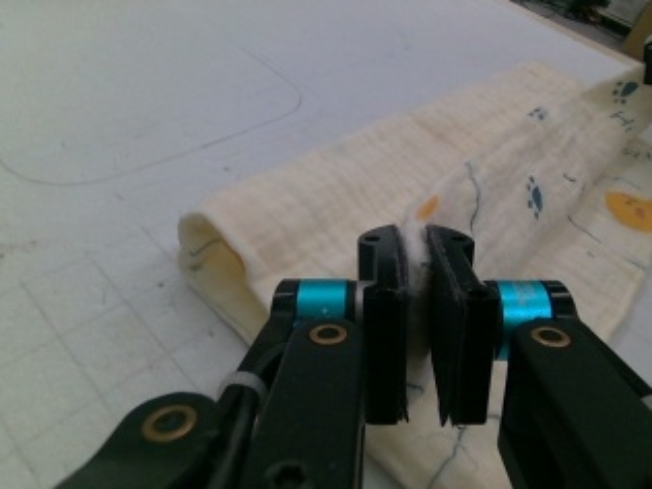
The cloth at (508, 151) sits 7 inches from the camera.
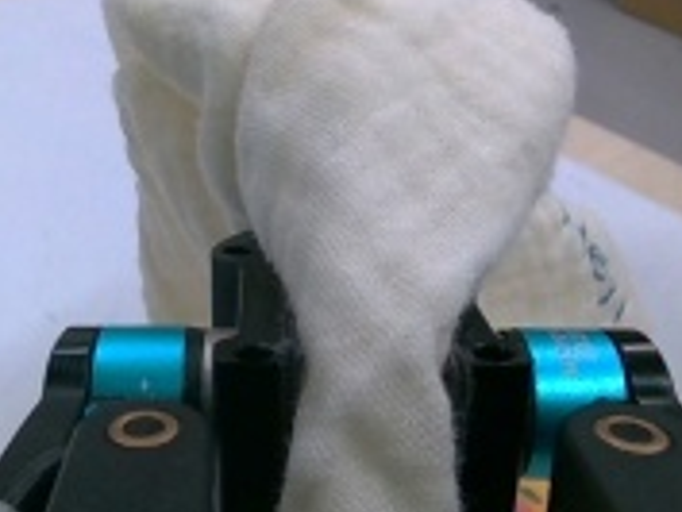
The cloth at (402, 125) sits 4 inches from the camera.
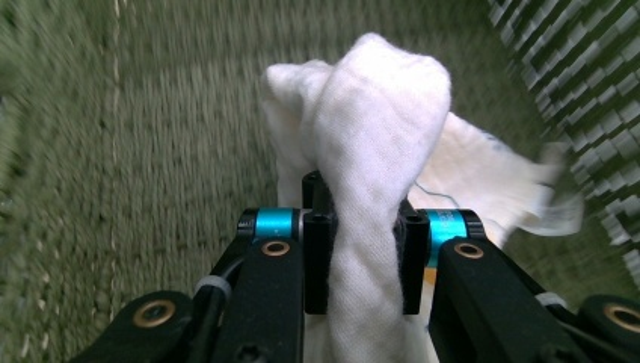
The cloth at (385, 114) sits 3 inches from the camera.
